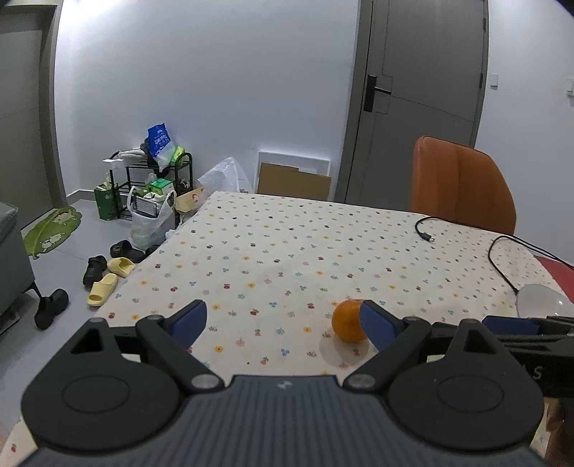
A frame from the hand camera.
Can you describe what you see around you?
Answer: I'm looking across a light speckled table with a round orange fruit on it, and my black gripper is in the foreground. A brown chair back stands at the far right side of the table, near a dark door. On the floor to the left there are several shoes, a green mat and a small black rack with bags and other items.
how far is it the surface at column 360, row 141 to the surface at column 285, row 99
Tell me briefly.
Answer: Roughly 0.53 metres in a straight line.
What's the camera depth reading for the surface at column 261, row 188? Answer in a sentence.
Answer: The depth is 1.70 metres.
camera to the mandarin at column 347, row 320 distance pls
Tell me briefly.
Answer: Around 0.21 metres.
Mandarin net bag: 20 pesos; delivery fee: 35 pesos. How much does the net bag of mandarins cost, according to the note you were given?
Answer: The net bag of mandarins costs 20 pesos.
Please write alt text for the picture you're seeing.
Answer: A round orange fruit sits on a speckled table in front of a black robot gripper, with shoes and a cluttered rack on the floor behind.
